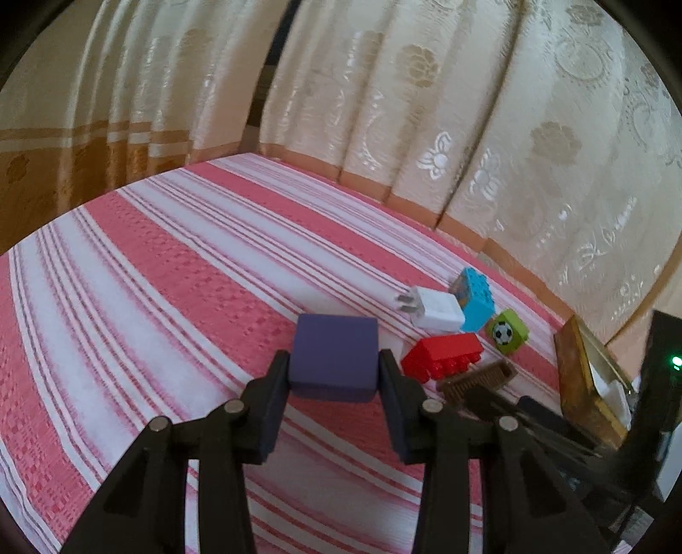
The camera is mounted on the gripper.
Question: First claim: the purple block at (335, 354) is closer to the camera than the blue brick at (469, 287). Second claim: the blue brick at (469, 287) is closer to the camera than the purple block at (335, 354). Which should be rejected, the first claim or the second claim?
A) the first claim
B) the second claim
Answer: B

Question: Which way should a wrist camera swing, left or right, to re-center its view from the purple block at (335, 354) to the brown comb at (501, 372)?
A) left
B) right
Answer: B

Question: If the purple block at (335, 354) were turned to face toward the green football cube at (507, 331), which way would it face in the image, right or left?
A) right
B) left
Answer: A

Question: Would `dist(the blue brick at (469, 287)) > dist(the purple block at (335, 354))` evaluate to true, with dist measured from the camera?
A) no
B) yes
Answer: B

